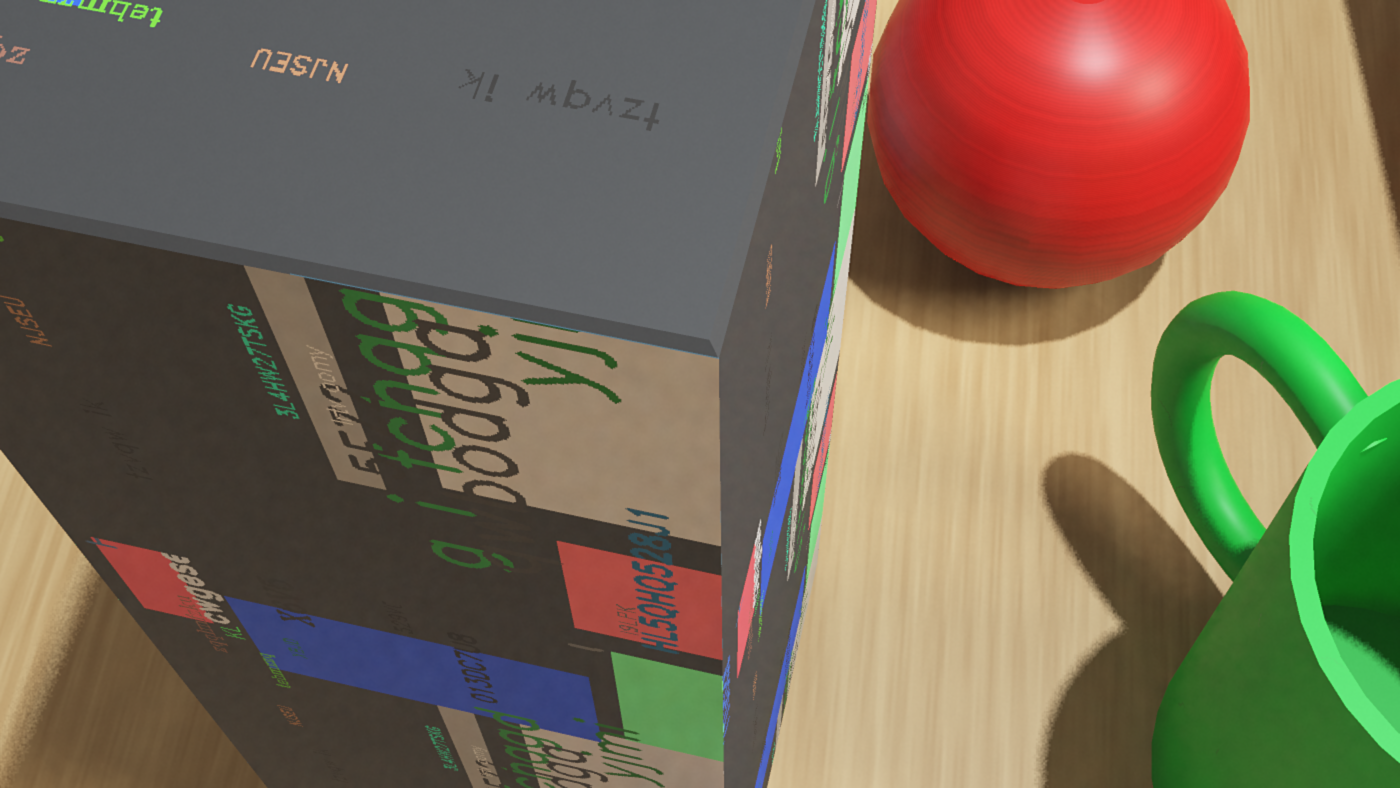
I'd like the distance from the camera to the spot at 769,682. 241 millimeters
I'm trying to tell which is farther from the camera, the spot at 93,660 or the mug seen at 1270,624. The spot at 93,660
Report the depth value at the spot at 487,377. 122 millimeters
